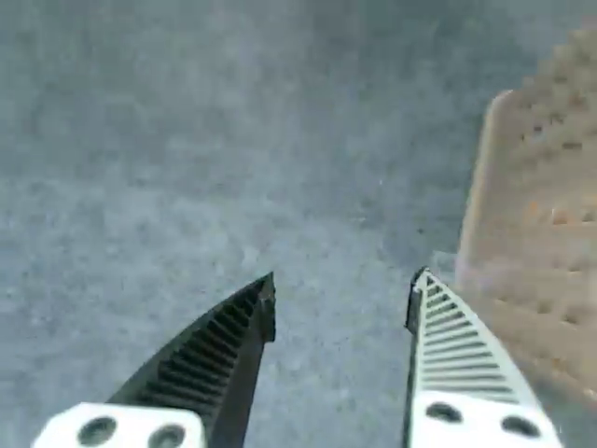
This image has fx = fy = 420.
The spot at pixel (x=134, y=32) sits 0.263 metres from the camera.
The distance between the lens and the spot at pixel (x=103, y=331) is 0.252 metres.
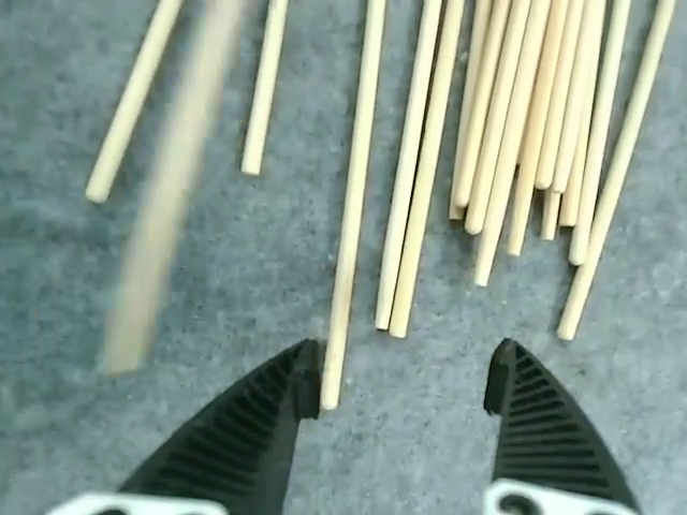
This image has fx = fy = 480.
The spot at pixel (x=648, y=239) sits 0.178 metres from the camera.
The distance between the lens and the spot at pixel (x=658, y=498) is 0.179 metres.
